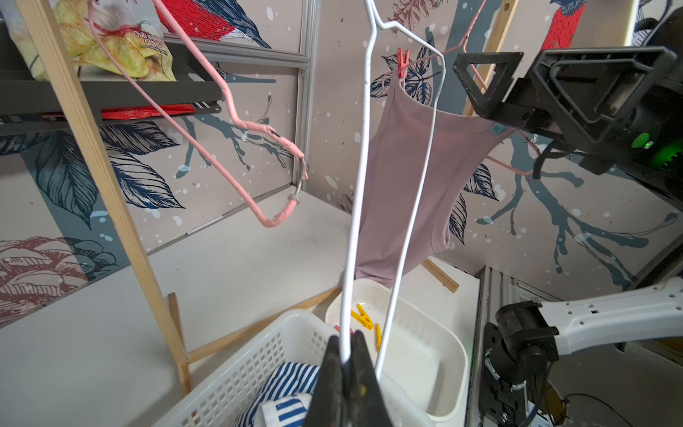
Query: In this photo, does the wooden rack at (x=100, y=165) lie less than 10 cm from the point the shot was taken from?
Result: Nope
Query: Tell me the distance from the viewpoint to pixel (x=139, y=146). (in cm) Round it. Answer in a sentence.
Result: Seen from the camera, pixel (x=139, y=146) lies at a depth of 53 cm.
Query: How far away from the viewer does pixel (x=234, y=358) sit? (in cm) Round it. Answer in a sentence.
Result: In this image, the depth of pixel (x=234, y=358) is roughly 32 cm.
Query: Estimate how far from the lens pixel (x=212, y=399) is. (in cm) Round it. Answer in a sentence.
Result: The image puts pixel (x=212, y=399) at a depth of 29 cm.
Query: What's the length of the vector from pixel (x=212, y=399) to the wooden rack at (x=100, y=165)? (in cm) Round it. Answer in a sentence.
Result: Measured in 3D, the distance from pixel (x=212, y=399) to the wooden rack at (x=100, y=165) is 27 cm.
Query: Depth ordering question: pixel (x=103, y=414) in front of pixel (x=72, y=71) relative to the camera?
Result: Nope
